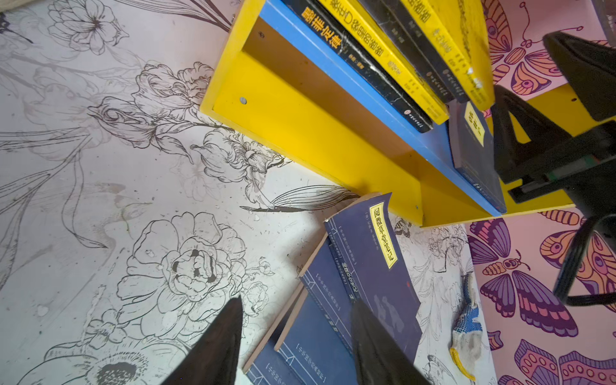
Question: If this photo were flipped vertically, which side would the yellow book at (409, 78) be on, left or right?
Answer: Right.

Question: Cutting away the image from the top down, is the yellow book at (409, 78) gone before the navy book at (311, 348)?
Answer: Yes.

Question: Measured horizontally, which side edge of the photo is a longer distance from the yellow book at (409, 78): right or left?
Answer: Left.

